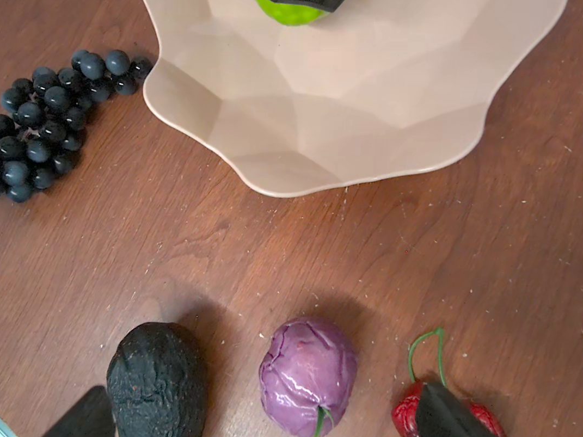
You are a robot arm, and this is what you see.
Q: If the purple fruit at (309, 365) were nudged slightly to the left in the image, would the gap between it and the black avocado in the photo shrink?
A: Yes.
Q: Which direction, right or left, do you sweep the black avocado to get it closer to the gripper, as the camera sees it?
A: Right.
